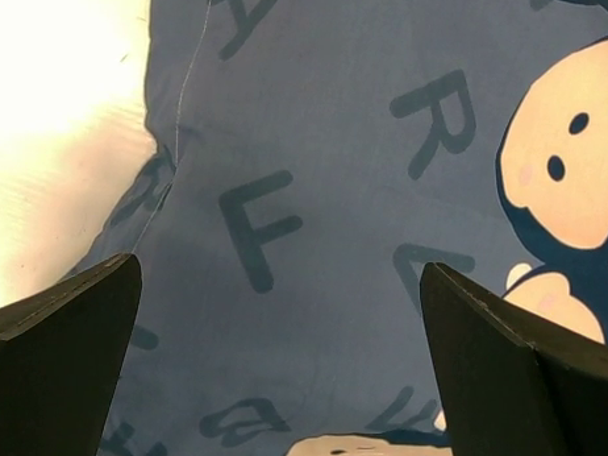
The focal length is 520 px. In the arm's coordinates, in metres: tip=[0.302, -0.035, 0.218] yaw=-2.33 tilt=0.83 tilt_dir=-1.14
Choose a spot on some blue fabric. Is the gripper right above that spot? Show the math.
Blue fabric: pixel (338, 181)
Where the gripper would land: (195, 215)
Error right in the picture ≈ 0.074 m
Error up in the picture ≈ 0.016 m
Picture right, in the arm's axes = (cos(yaw), sin(yaw)) = (cos(-2.33), sin(-2.33)) = (-0.688, -0.725)
Picture up, in the arm's axes = (-sin(yaw), cos(yaw)) = (0.725, -0.688)
Move = error right × picture right + error up × picture up = 0.074 × (-0.688, -0.725) + 0.016 × (0.725, -0.688) = (-0.039, -0.065) m
New position = tip + move = (0.302, -0.035) + (-0.039, -0.065) = (0.263, -0.100) m
Distance to move = √((-0.039)² + (-0.065)²) = 0.076 m
Lined up (within 0.02 m)? 0.076 ≥ 0.02, so no
